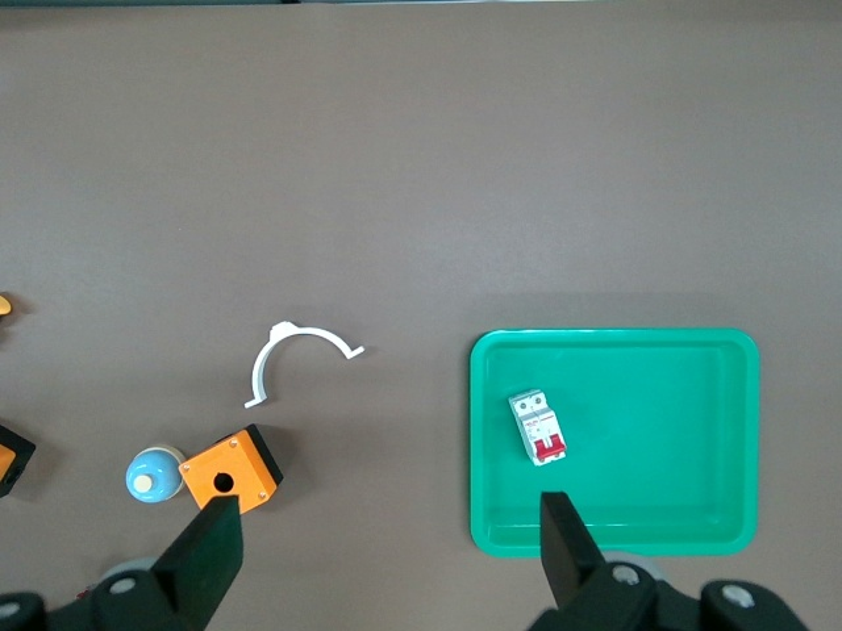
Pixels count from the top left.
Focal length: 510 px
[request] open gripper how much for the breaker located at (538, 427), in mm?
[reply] The real width of the breaker located at (538, 427) is roughly 41 millimeters.
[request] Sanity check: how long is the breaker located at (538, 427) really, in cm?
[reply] The span of the breaker located at (538, 427) along its longest direction is 7.9 centimeters.
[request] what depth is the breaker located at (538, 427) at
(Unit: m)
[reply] The breaker located at (538, 427) appears at a camera distance of 0.540 meters.
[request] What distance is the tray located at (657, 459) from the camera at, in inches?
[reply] The z-distance from the camera to the tray located at (657, 459) is 23.8 inches.
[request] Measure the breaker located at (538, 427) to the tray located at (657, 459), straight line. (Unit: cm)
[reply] Straight-line distance, the breaker located at (538, 427) to the tray located at (657, 459): 17.8 centimeters.
